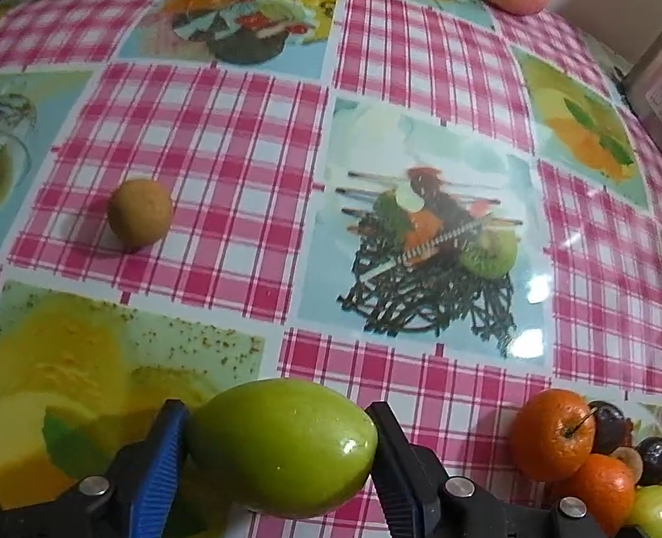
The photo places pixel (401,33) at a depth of 224 millimeters.
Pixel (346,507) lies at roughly 125 millimeters from the camera.
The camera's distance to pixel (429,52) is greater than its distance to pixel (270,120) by 43 millimeters.
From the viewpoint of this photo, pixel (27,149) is 151 millimeters away.
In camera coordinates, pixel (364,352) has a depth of 148 millimeters.
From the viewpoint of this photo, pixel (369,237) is 166 millimeters away.
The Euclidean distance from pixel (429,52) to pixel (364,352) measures 189 millimeters.
